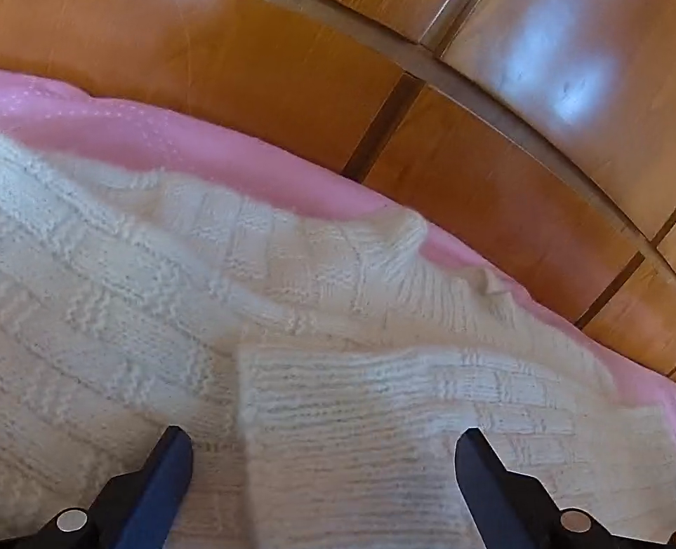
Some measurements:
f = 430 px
The range from the camera to pixel <508, 56> is 31.0 centimetres.
Comparing how far pixel <303, 149> and pixel <189, 56> are from the camera, the farther is pixel <303, 149>.
The distance between the lens and pixel <228, 358> is 12.9 centimetres.
